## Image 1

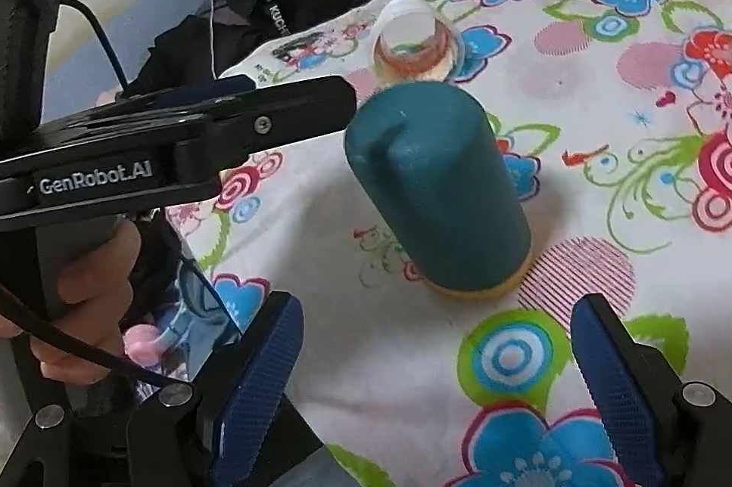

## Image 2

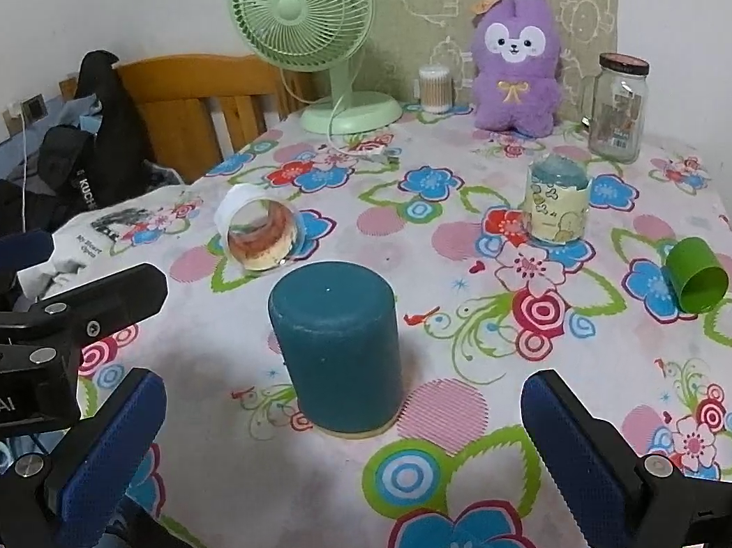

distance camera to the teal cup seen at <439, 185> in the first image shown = 177mm
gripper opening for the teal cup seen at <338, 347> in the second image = 60mm
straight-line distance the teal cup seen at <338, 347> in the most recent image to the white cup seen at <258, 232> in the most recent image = 284mm
